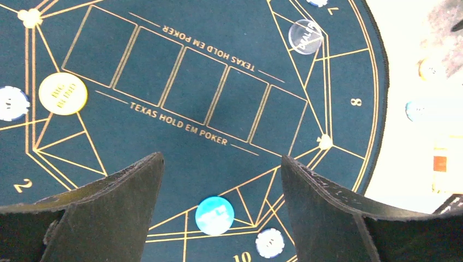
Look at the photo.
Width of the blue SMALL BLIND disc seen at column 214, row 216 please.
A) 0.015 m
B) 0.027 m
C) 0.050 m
C) 0.050 m
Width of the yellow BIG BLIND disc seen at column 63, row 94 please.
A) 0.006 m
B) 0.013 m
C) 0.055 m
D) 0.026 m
C) 0.055 m
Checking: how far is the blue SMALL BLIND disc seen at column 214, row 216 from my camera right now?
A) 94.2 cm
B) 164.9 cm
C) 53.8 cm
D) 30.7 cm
D) 30.7 cm
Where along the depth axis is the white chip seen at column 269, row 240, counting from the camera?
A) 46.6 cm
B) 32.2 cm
B) 32.2 cm
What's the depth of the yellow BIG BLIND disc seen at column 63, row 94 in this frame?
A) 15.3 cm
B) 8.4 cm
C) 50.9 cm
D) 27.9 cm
D) 27.9 cm
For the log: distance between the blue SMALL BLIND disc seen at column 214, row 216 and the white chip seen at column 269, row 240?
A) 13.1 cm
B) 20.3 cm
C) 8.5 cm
C) 8.5 cm
